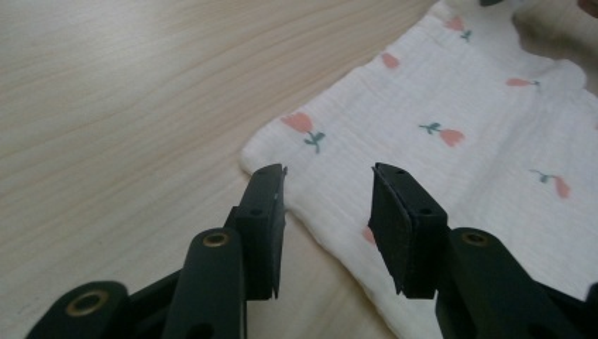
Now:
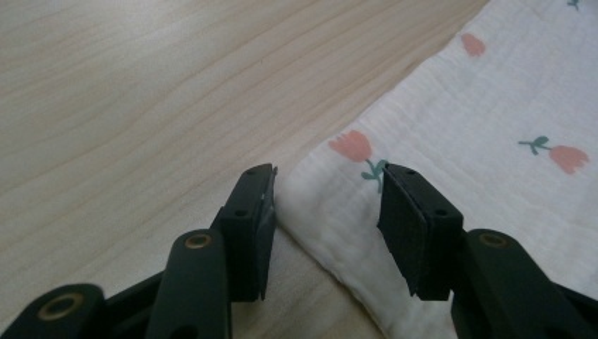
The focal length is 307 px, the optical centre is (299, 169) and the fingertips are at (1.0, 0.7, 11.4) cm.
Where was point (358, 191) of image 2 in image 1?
[302, 151]
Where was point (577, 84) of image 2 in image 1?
[463, 90]
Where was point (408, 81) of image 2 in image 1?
[341, 82]
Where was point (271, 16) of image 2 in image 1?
[242, 35]
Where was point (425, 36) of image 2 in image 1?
[355, 53]
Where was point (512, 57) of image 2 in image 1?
[418, 70]
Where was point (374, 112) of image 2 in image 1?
[315, 101]
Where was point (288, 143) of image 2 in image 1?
[252, 119]
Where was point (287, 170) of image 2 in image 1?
[250, 134]
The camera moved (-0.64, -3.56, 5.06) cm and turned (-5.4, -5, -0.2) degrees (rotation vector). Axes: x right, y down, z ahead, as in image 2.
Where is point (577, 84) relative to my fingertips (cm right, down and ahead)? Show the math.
Same point in image 1: (463, 90)
Lens distortion: small
Without the rotation = (463, 90) rotated by (5.4, 5, 0.2) degrees = (505, 54)
Disparity in x = 505 - 577 = -72 px
Pixels from centre = 505 - 299 = 206 px
Depth = (focal length · move right - pixels from centre · move ahead) / disparity = (307 · (-0.64) - 206 · 5.06) / (-72) = (-196.48 - 1042.36) / (-72) = -1238.84 / (-72) = 17.2 cm
Right of the camera = (x - centre x) · depth / focal length = (577 - 299) · 17.2 / 307 = 15.6 cm
Down from the camera = (y - centre y) · depth / focal length = (84 - 169) · 17.2 / 307 = -4.8 cm
From the fingertips = (right, down, depth) - fingertips = (15.6, -4.8, 17.2) - (1.0, 0.7, 11.4) = (14.6, -5.5, 5.8) cm
Would closing now pinch that exact spot? no
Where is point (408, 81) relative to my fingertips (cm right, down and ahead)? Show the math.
Same point in image 1: (341, 82)
Lens distortion: small
Without the rotation = (341, 82) rotated by (5.4, 5, 0.2) degrees = (371, 48)
Disparity in x = 371 - 408 = -37 px
Pixels from centre = 371 - 299 = 72 px
Depth = (focal length · move right - pixels from centre · move ahead) / disparity = (307 · (-0.64) - 72 · 5.06) / (-37) = (-196.48 - 364.32) / (-37) = -560.8 / (-37) = 15.2 cm
Right of the camera = (x - centre x) · depth / focal length = (408 - 299) · 15.2 / 307 = 5.4 cm
Down from the camera = (y - centre y) · depth / focal length = (81 - 169) · 15.2 / 307 = -4.4 cm
From the fingertips = (right, down, depth) - fingertips = (5.4, -4.4, 15.2) - (1.0, 0.7, 11.4) = (4.4, -5.1, 3.8) cm
Would closing now pinch that exact spot? no
